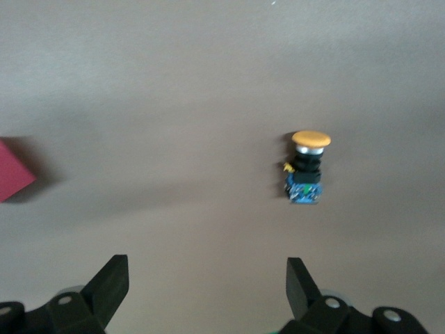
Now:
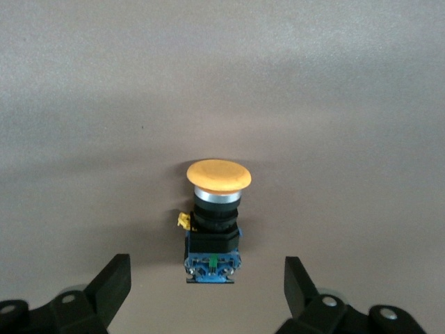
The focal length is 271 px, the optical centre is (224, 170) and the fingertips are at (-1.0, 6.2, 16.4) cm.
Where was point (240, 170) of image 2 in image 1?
[324, 136]
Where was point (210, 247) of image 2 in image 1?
[305, 181]
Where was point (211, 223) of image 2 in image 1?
[305, 166]
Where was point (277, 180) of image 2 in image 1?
[346, 141]
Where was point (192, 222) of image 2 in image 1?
[293, 166]
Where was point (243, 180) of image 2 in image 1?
[325, 141]
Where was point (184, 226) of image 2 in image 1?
[289, 170]
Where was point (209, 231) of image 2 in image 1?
[304, 171]
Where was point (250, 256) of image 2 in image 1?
[327, 188]
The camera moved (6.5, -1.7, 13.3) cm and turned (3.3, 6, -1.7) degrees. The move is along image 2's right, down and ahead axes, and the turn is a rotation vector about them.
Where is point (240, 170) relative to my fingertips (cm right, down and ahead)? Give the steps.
In image 1: (324, 136)
Lens distortion: small
With the camera's turn undone = (324, 136) rotated by (-3.3, -6, 1.7) degrees = (293, 155)
Parallax in x = 293 - 240 = 53 px
Pixels from centre = 293 - 224 = 69 px
Depth = (focal length * move right - pixels from centre * move ahead) / parallax = (271 * 6.5 - 69 * 13.3) / 53 = (1761.5 - 917.7) / 53 = 843.8 / 53 = 15.9 cm
Right of the camera = (x - centre x) * depth / focal length = (240 - 224) * 15.9 / 271 = 0.9 cm
Down from the camera = (y - centre y) * depth / focal length = (170 - 170) * 15.9 / 271 = 0.0 cm
From the fingertips = (right, down, depth) - fingertips = (0.9, 0.0, 15.9) - (-1.0, 6.2, 16.4) = (1.9, -6.2, -0.5) cm
Would closing now pinch that exact spot? no
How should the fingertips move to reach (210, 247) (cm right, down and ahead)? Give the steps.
In image 1: (305, 181)
Lens distortion: small
With the camera's turn undone = (305, 181) rotated by (-3.3, -6, 1.7) degrees = (275, 198)
Parallax in x = 275 - 210 = 65 px
Pixels from centre = 275 - 224 = 51 px
Depth = (focal length * move right - pixels from centre * move ahead) / parallax = (271 * 6.5 - 51 * 13.3) / 65 = (1761.5 - 678.3) / 65 = 1083.2 / 65 = 16.7 cm
Right of the camera = (x - centre x) * depth / focal length = (210 - 224) * 16.7 / 271 = -0.9 cm
Down from the camera = (y - centre y) * depth / focal length = (247 - 170) * 16.7 / 271 = 4.7 cm
From the fingertips = (right, down, depth) - fingertips = (-0.9, 4.7, 16.7) - (-1.0, 6.2, 16.4) = (0.1, -1.5, 0.3) cm
Would closing now pinch that exact spot? maybe
